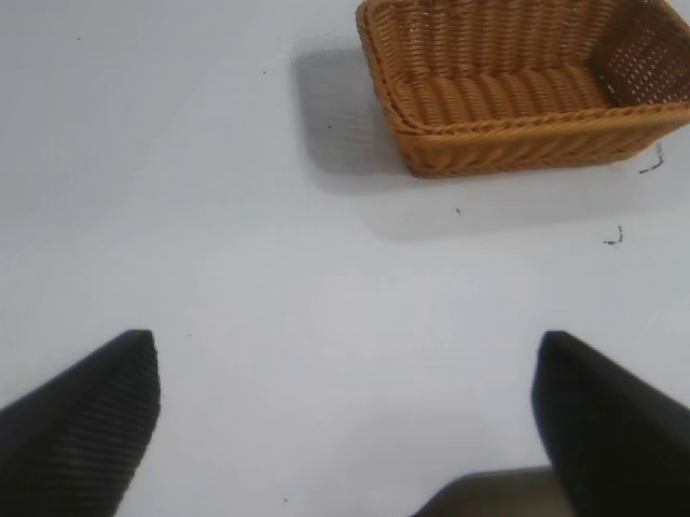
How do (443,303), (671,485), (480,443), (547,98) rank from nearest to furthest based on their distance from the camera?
(671,485), (480,443), (443,303), (547,98)

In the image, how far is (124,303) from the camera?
0.373 metres

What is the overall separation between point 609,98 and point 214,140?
1.132ft

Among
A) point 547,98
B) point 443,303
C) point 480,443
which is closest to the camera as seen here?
point 480,443

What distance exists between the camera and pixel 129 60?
1.686 ft

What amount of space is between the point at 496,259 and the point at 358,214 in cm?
10.5

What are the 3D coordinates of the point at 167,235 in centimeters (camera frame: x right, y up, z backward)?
(-13.3, 0.6, -40.5)

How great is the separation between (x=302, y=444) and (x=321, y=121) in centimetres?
27.2

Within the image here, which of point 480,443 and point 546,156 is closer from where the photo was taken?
point 480,443

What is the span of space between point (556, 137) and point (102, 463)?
0.360 metres

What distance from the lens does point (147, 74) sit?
0.504 meters

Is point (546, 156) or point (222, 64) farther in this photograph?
point (222, 64)

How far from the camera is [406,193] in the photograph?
0.431 m

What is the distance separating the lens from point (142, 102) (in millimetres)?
483

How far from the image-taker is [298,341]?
35.7 centimetres

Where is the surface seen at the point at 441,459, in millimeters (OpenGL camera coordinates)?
(51, -122, -316)

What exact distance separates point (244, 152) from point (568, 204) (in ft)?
0.849

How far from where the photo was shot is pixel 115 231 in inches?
15.99

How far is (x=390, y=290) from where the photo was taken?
0.380 metres

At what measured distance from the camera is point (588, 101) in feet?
1.609

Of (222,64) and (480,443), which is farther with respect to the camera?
(222,64)

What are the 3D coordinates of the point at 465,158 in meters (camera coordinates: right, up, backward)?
(0.083, 0.063, -0.408)

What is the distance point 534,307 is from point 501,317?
0.024 metres
